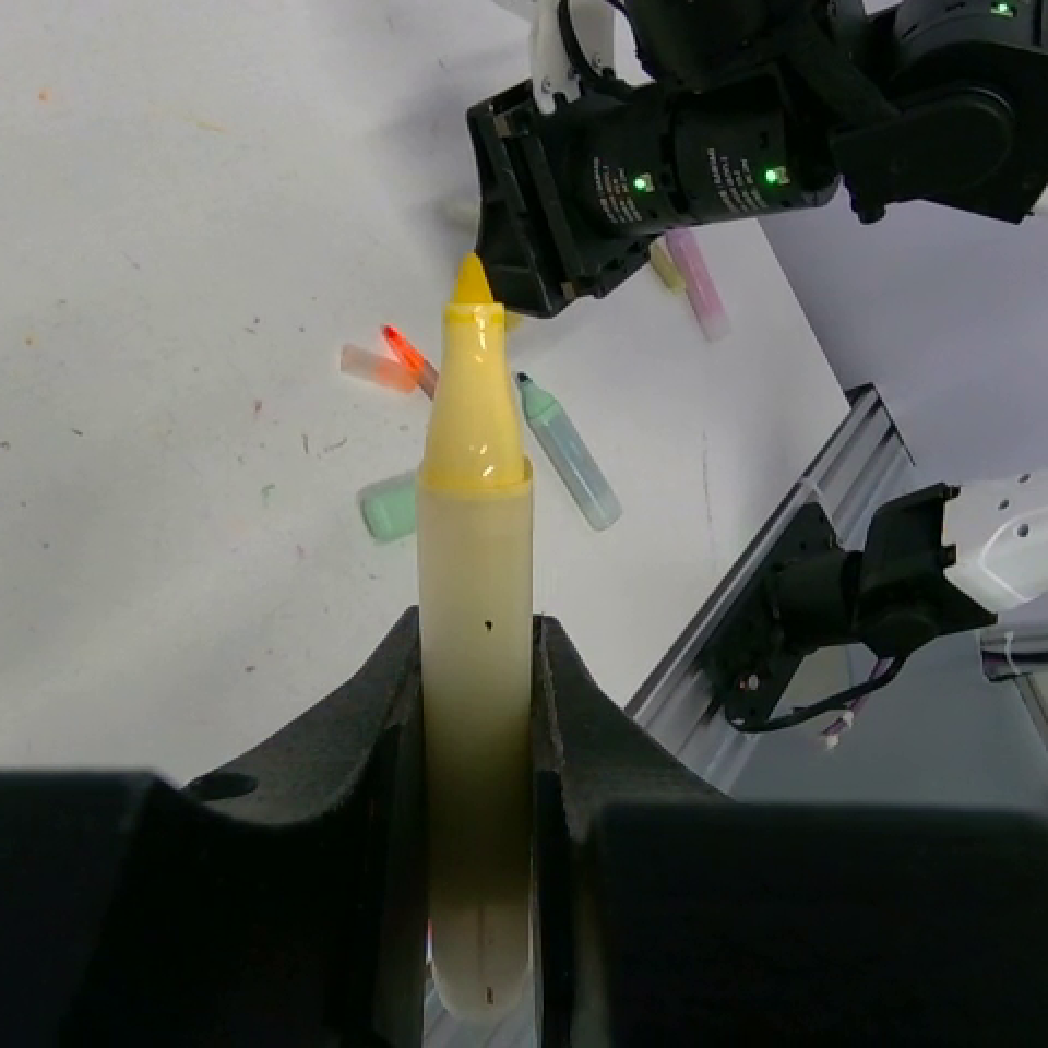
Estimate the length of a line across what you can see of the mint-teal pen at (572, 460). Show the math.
True span ≈ 10.3 cm
Edge pixels: (519, 373), (610, 522)
Span in the image = √((610 − 519)² + (522 − 373)²) = 175 px
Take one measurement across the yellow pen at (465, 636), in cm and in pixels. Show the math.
True span ≈ 1.4 cm
Edge pixels: (422, 636), (531, 636)
Span in the image = 531 − 422 = 109 px
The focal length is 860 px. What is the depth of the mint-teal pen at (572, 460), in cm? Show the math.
Depth = focal length × true span ÷ span in the image = 860 × 10.3 ÷ 175 = 50.6 cm
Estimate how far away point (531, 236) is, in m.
0.397
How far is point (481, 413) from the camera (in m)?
0.100
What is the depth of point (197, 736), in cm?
34.0
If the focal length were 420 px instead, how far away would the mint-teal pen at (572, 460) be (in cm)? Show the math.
Depth = focal length × true span ÷ span in the image = 420 × 10.3 ÷ 175 = 24.7 cm
